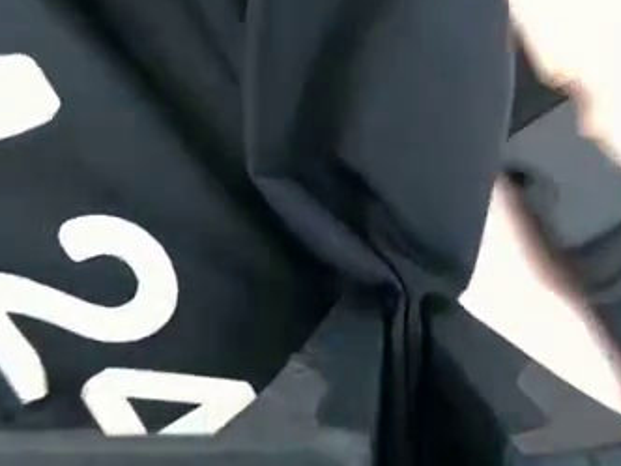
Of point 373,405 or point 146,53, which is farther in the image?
point 146,53

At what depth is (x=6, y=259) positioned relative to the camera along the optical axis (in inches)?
5.74

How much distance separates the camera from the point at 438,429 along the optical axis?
0.08 m

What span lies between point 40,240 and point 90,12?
0.193ft

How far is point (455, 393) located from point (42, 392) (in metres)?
0.11

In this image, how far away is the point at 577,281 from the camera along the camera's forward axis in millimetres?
165

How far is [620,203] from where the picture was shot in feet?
0.52

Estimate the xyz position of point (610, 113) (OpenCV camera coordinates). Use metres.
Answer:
(0.080, -0.032, 0.156)

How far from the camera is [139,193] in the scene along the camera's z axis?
0.481 ft

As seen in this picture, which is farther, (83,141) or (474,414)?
(83,141)

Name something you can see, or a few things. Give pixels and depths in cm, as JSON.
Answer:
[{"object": "strap buckle", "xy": [597, 231], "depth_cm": 16.0}]

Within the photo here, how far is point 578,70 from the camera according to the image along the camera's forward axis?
0.16 meters

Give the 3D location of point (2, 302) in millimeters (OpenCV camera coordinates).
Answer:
(-72, 16, 145)

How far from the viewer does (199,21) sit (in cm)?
15.1

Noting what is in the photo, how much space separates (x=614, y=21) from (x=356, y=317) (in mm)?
123

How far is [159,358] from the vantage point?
0.471ft

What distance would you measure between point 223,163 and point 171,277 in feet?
0.10

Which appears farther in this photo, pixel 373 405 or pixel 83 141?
pixel 83 141
